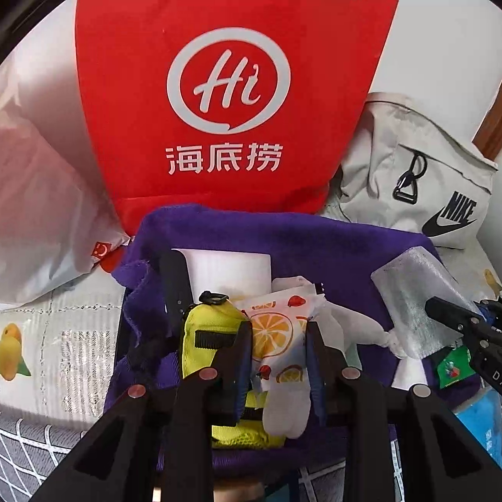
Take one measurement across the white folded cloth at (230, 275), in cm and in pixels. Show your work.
Real span: about 6.4 cm
Edge pixels: (189, 275), (271, 276)
Span in the image = sqrt((271 - 189)^2 + (276 - 275)^2) = 82 px
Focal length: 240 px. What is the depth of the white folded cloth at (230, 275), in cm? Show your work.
Distance = focal length * real span / span in the image = 240 * 6.4 / 82 = 18.7 cm
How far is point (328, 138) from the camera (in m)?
0.18
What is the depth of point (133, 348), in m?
0.13
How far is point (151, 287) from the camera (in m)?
0.16
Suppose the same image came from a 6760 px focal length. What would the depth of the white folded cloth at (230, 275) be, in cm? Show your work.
Distance = focal length * real span / span in the image = 6760 * 6.4 / 82 = 527.6 cm
